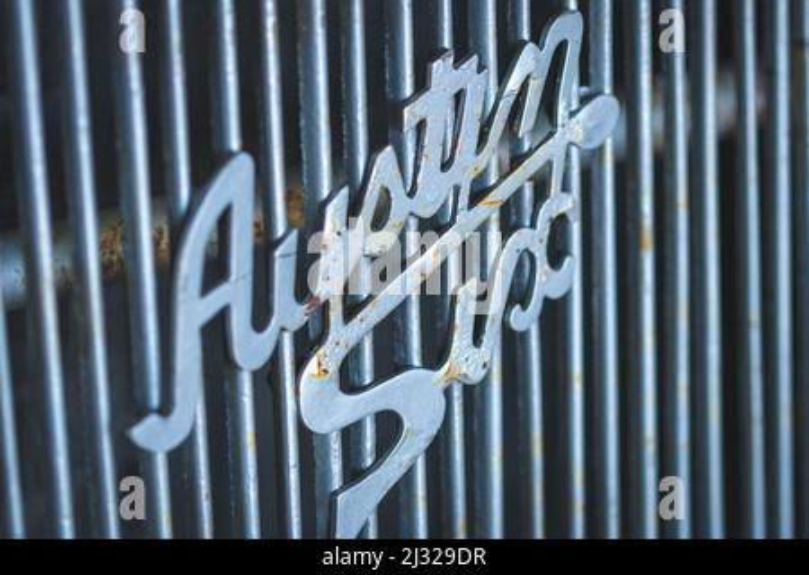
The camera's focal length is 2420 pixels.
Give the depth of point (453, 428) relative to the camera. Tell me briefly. Roughly 843 millimetres.
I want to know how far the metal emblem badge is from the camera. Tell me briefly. Estimated at 804 millimetres.
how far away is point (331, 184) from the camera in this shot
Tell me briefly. Point (331, 184) sits about 795 millimetres away.
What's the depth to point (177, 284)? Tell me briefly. Roughly 758 millimetres from the viewpoint.
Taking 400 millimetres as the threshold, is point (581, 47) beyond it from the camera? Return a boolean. true
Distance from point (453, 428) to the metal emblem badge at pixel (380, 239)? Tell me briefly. About 80 millimetres.
